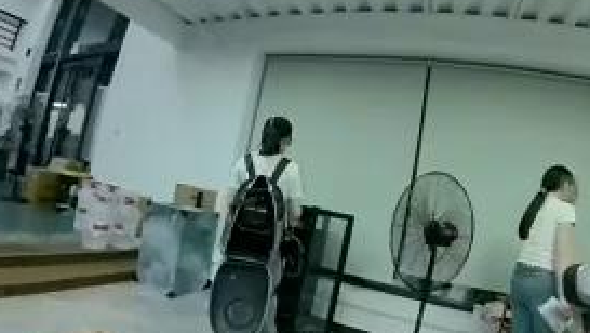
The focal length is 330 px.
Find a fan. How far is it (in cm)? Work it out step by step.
Pixel: (435, 219)
Endpoints: (394, 263), (463, 263)
Size in pixels = 463 - 394 = 69 px
Physical size: about 45.9 cm
Distance = focal length * physical size / size in pixels = 330 * 45.9 / 69 = 219.5 cm
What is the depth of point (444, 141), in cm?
279.1
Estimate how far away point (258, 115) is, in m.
3.532
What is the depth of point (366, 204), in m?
2.978
